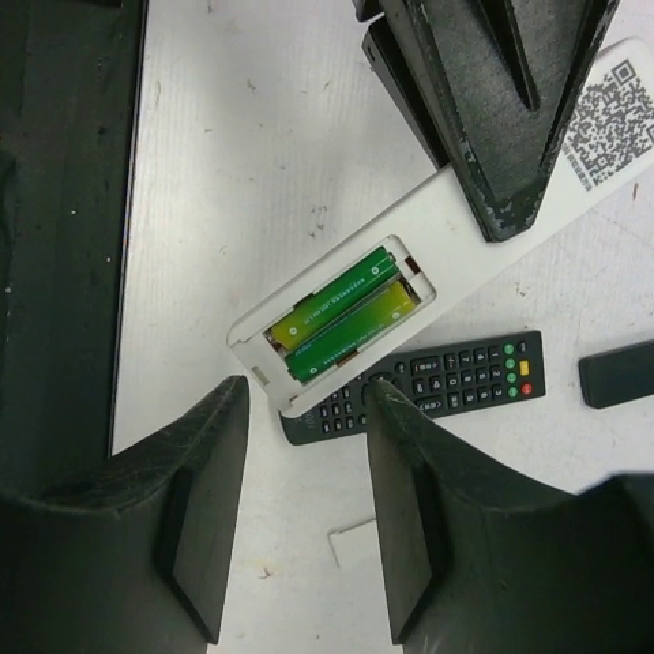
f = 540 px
Answer right or left: where is the black remote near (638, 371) relative to the green battery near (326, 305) in the photo?
right
What is the depth of the black remote relative to the green battery, as seen from the camera: farther or closer?
farther
